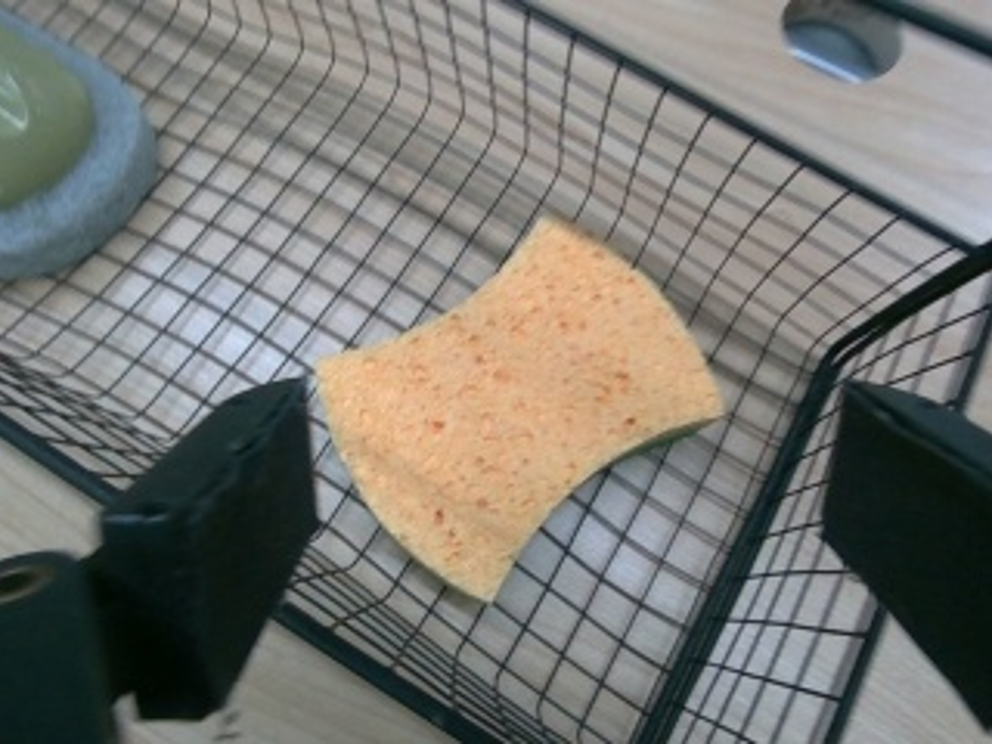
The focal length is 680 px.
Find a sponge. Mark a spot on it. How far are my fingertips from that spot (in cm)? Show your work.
Where the fingertips would meet: pixel (563, 410), depth ≈ 11.2 cm
Sponge: pixel (482, 410), depth ≈ 18.0 cm
Ahead = object depth - fingertip depth = 18.0 - 11.2 = 6.8 cm
Right of the fingertips ≈ -1.6 cm
Down from the fingertips ≈ 0.4 cm
Total distance = sqrt(ahead^2 + right^2 + down^2) = sqrt(6.8^2 + (-1.6)^2 + 0.4^2) = 7.0 cm
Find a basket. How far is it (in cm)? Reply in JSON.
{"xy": [382, 128], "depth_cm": 24.2}
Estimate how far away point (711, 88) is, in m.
0.258
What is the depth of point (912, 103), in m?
0.262
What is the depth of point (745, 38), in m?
0.268
